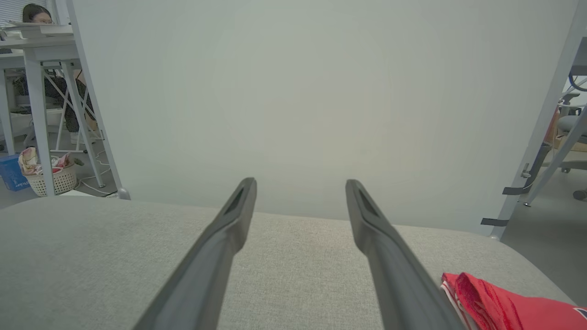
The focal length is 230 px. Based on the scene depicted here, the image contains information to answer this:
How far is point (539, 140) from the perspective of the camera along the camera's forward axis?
1.573ft

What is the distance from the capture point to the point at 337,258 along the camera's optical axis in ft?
1.121

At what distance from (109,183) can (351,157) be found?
158.8 cm

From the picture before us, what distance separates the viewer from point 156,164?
738 mm

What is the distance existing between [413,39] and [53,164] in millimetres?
1905

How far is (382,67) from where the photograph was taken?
0.493 metres

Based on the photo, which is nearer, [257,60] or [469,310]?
[469,310]

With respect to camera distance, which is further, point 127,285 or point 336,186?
point 336,186

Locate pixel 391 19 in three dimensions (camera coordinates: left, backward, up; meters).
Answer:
(-0.205, -0.456, 0.298)

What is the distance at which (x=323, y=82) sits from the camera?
1.740ft

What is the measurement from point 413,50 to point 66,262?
0.717 m

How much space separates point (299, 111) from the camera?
56.7cm

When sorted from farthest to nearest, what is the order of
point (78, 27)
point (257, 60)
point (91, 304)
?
point (78, 27), point (257, 60), point (91, 304)

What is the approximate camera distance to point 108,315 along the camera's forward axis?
244 mm

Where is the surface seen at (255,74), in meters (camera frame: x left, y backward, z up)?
(0.091, -0.558, 0.222)

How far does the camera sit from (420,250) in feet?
1.199

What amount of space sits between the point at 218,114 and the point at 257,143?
0.132 meters

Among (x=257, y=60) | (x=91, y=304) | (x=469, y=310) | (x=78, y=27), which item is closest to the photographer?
(x=469, y=310)

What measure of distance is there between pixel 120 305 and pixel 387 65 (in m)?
0.607

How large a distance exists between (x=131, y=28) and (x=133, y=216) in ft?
1.655

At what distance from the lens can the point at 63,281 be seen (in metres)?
0.282

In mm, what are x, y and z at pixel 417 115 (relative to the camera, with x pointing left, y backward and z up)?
(-287, -514, 111)
